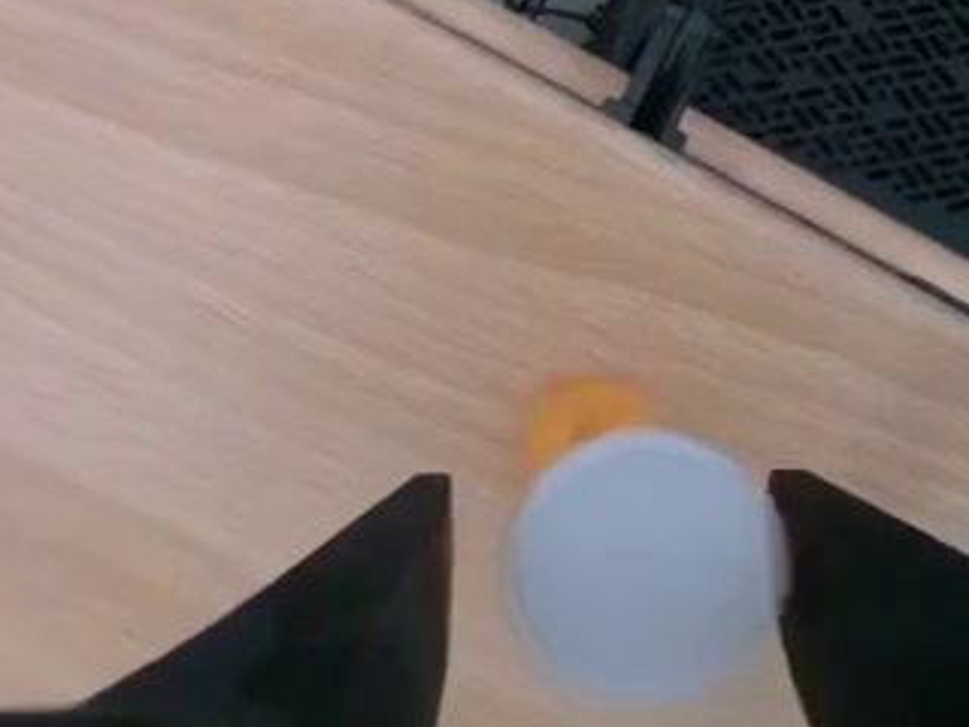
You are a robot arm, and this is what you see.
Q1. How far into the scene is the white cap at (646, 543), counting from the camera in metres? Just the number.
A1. 0.089

